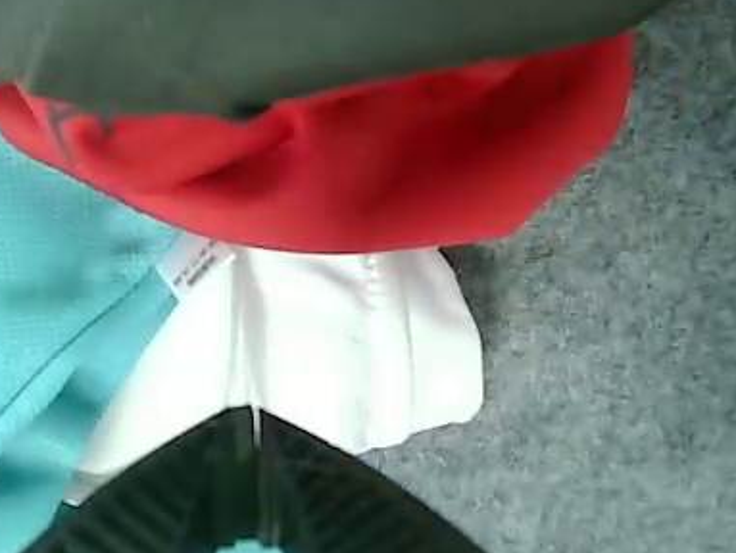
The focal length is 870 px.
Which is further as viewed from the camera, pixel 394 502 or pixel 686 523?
pixel 686 523

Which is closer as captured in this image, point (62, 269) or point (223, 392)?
point (62, 269)

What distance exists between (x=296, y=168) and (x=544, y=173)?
0.198 ft

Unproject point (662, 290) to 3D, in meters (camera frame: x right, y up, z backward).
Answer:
(0.075, -0.004, -0.229)

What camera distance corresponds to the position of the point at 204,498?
0.11 metres

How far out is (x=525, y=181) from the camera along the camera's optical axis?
0.587 ft

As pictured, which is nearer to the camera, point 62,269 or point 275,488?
point 275,488

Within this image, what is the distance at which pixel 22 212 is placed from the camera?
0.16 meters

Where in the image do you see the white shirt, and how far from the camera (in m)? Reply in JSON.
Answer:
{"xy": [331, 350], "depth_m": 0.189}

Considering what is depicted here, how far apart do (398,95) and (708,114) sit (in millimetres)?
93

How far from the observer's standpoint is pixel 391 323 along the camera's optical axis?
7.58 inches

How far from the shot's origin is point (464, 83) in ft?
0.56

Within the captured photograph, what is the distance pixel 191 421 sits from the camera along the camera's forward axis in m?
0.18

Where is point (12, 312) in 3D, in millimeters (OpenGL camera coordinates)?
(-67, -7, -159)

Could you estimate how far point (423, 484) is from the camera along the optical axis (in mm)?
241

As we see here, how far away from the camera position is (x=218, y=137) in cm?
14.2

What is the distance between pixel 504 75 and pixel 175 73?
8.9cm

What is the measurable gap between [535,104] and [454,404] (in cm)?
7.1
